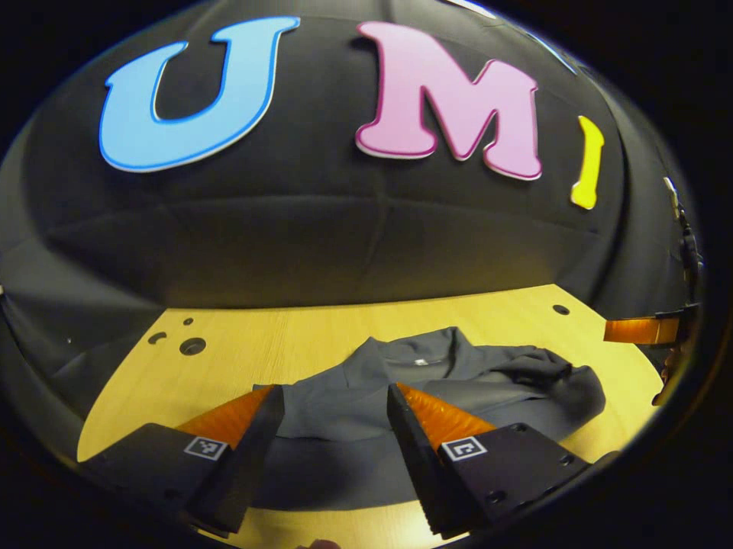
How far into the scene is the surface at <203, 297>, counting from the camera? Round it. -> Roughly 42 centimeters
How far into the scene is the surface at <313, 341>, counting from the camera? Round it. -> Roughly 41 centimeters
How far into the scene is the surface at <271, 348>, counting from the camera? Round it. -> Roughly 38 centimeters
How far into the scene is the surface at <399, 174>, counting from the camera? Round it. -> Roughly 33 centimeters
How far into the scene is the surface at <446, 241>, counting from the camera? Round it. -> Roughly 42 centimeters
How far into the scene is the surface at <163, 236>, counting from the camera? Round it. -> Roughly 30 centimeters
